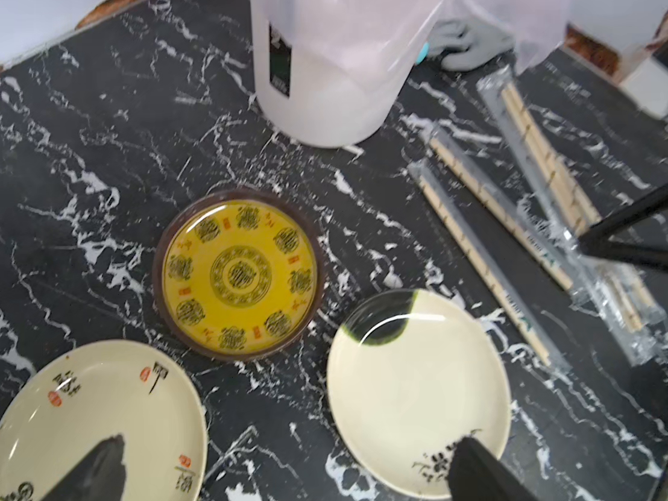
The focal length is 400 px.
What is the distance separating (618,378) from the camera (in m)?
0.393

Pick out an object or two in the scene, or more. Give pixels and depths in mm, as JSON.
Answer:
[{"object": "cream plate", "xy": [76, 398], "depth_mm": 291}]

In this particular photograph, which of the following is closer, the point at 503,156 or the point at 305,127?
the point at 305,127

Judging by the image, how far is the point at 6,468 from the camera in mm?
262

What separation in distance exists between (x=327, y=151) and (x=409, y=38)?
0.186 m

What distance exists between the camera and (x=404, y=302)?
1.194ft

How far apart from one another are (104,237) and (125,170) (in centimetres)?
6.9

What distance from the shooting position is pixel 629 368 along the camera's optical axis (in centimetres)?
39.9

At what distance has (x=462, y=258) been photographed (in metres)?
0.409

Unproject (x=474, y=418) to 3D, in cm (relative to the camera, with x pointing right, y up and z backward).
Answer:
(11.1, -12.6, -34.5)

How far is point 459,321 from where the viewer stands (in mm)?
367

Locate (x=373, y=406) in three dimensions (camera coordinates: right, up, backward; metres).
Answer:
(0.029, -0.115, -0.333)

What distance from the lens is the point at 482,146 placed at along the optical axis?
472 millimetres

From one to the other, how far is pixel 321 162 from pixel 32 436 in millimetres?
330

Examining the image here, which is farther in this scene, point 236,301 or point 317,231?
point 317,231

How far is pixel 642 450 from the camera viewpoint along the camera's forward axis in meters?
0.372

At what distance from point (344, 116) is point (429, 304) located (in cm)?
18.1

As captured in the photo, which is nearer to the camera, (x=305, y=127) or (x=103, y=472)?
(x=103, y=472)
